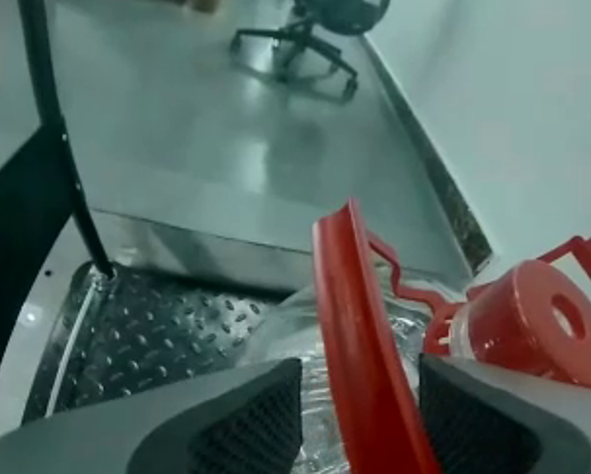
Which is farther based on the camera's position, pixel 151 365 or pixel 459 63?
pixel 459 63

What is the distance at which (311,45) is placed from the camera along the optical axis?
1.410 m

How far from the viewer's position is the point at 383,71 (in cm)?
171.2

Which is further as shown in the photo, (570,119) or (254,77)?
(254,77)

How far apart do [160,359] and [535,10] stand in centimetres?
133.5

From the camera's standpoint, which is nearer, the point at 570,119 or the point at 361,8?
the point at 570,119

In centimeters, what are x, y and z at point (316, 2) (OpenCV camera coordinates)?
(5.2, -100.5, 106.3)

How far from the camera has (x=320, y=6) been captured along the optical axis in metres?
1.077

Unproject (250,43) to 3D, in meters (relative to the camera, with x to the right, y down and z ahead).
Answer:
(-0.300, -1.114, 1.549)

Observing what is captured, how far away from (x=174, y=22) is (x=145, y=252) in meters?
1.624

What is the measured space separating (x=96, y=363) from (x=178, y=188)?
40.6cm

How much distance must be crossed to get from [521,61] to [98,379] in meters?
1.295

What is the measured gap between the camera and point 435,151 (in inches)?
39.37

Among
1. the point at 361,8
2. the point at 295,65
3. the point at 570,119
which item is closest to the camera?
the point at 570,119

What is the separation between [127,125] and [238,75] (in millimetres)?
613

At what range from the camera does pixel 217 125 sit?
925mm

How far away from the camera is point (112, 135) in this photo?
2.543 feet

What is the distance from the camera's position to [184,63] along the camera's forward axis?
117.4 centimetres

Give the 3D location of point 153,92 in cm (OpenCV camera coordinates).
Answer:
(-52.3, -49.8, 96.8)

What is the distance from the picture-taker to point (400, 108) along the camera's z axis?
1.362 metres

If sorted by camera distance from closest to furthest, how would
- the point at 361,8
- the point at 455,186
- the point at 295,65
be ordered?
1. the point at 455,186
2. the point at 361,8
3. the point at 295,65

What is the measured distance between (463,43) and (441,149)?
18.36 inches

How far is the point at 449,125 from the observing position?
3.127ft
